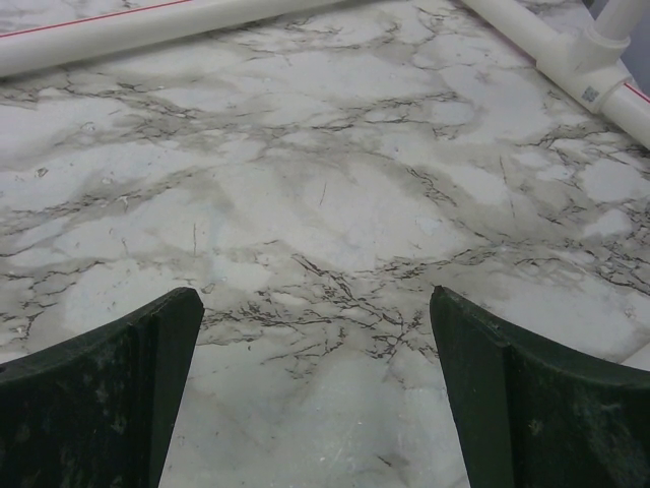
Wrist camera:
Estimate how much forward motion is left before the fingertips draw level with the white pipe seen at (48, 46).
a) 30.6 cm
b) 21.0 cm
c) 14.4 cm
b
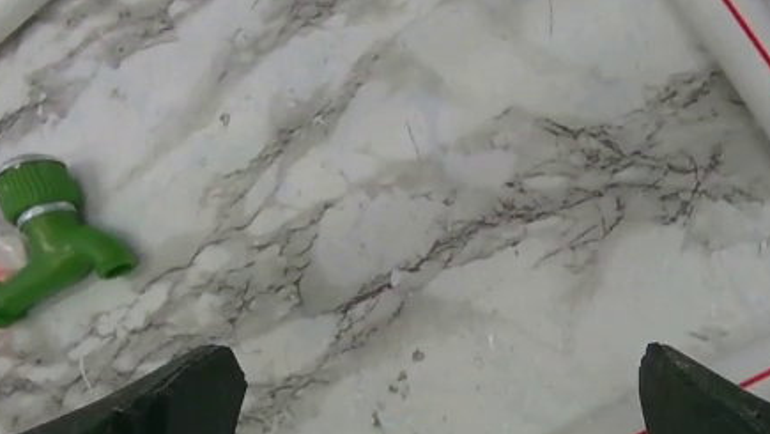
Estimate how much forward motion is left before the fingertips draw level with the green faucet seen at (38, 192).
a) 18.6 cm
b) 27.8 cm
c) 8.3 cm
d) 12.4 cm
a
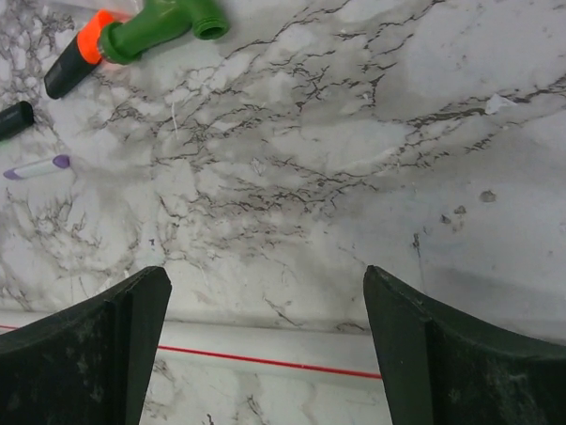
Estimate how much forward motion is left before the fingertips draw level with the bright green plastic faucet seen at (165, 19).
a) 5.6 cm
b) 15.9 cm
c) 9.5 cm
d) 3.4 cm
b
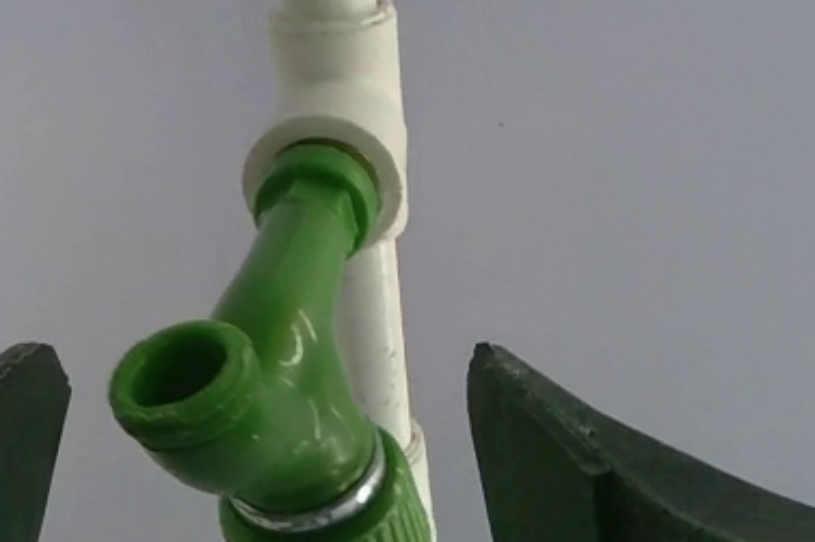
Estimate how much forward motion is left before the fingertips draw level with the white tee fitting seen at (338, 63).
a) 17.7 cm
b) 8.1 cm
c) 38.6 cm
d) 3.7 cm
b
